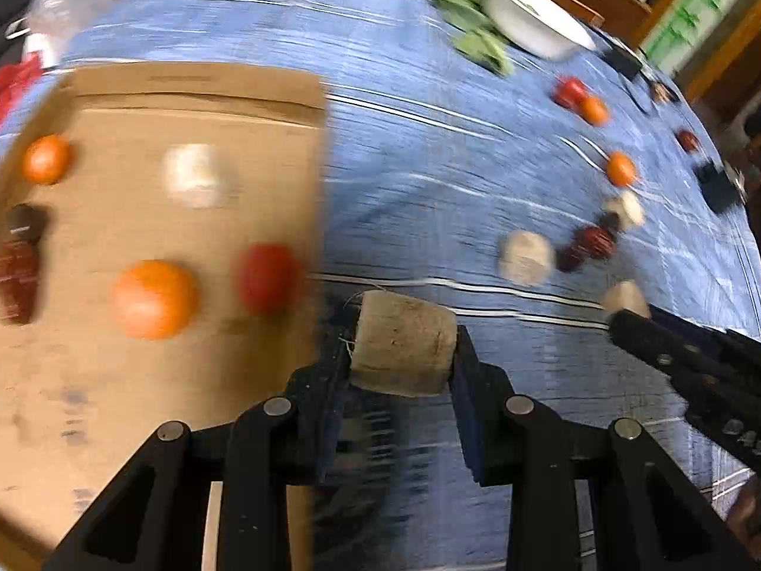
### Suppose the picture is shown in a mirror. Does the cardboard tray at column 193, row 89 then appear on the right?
yes

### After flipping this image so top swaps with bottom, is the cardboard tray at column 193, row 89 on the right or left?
left

